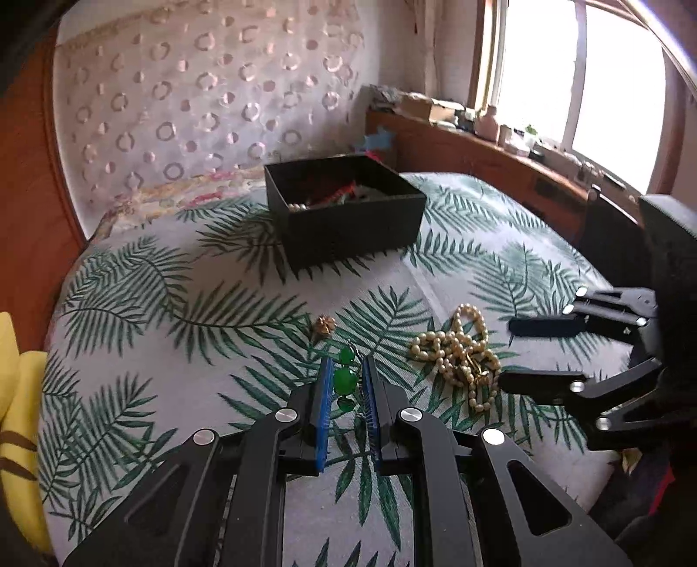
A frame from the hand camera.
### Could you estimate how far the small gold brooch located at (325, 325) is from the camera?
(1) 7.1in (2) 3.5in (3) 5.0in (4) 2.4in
(1)

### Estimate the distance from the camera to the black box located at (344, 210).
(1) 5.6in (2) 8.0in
(2)

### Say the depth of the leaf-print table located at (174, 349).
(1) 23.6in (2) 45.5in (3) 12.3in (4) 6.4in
(4)

